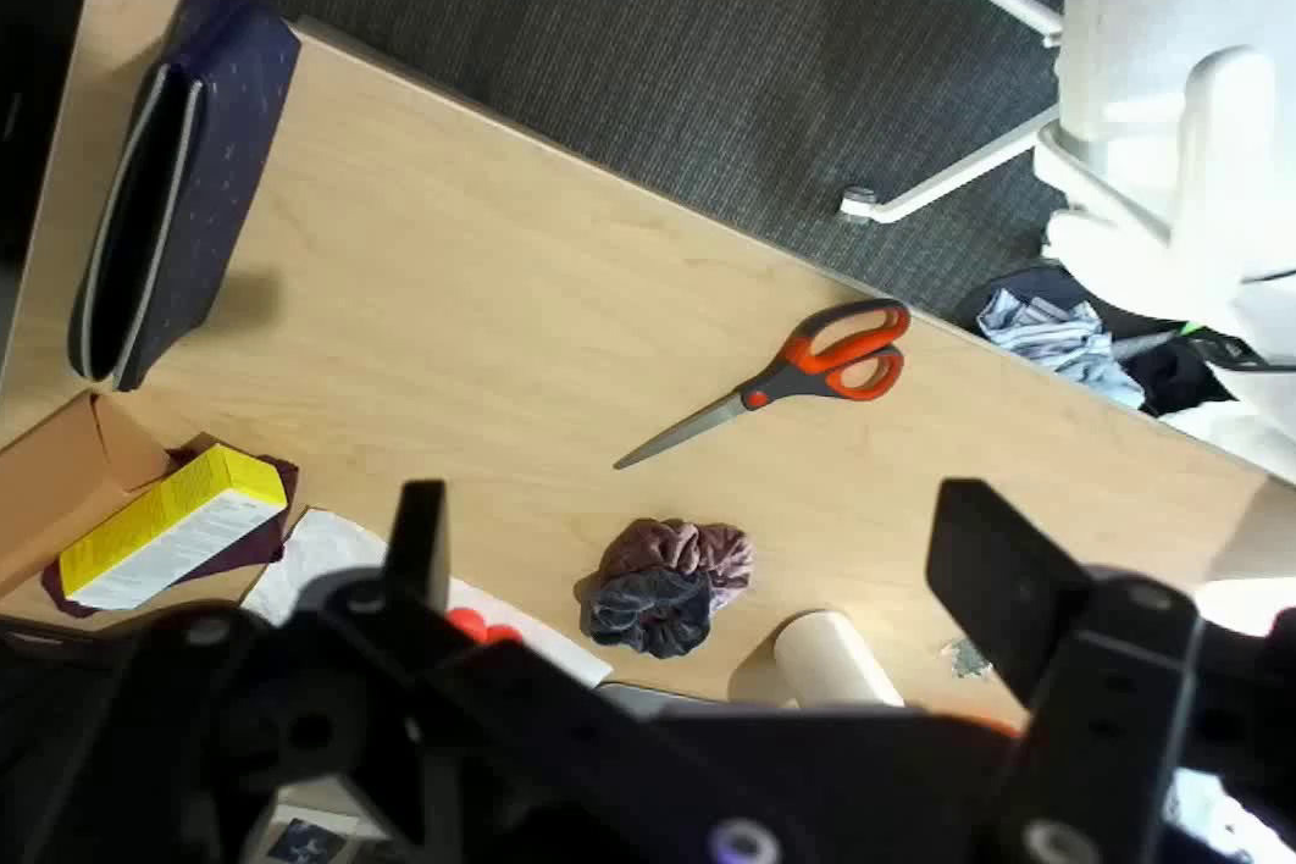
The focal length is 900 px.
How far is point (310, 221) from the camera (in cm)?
49.6
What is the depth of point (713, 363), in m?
0.575
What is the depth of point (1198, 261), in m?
0.732
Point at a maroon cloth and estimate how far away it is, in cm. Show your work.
Pixel: (709, 550)
Edges: (617, 538), (749, 576)
Apparent size = sqrt((749 - 617)**2 + (576 - 538)**2) = 137 px
Actual size ~ 10.1 cm
Distance = focal length * actual size / apparent size = 900 * 10.1 / 137 = 66.4 cm
